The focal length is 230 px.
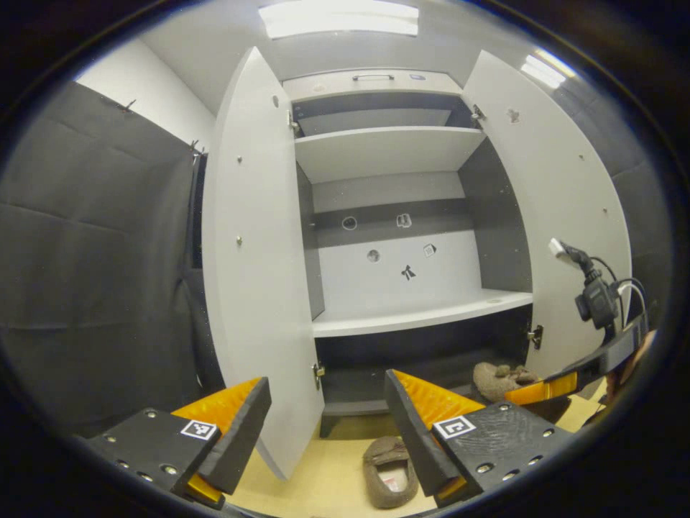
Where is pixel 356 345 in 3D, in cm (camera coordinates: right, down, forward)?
(3.9, 29.5, 64.8)

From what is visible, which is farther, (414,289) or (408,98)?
(414,289)

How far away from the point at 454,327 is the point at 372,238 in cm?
41.8

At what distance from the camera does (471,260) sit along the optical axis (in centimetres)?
66.7

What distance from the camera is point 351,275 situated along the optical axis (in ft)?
2.261

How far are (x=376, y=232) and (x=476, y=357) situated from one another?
0.547 meters

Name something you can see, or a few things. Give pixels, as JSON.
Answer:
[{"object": "shoe cabinet", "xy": [392, 316]}]

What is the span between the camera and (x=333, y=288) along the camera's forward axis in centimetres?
68.9

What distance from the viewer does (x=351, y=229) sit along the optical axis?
2.295 ft

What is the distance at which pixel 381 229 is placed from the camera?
0.694m

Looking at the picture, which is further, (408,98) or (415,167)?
(415,167)

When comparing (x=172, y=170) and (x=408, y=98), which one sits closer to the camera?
(x=408, y=98)

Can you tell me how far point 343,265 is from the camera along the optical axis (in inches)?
27.28

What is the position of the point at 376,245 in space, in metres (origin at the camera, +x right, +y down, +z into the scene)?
(0.095, -0.046, 0.692)

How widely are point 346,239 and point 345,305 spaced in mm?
225

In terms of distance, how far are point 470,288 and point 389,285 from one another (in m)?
0.272

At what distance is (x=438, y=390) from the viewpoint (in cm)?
9.6

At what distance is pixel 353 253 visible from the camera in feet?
2.277
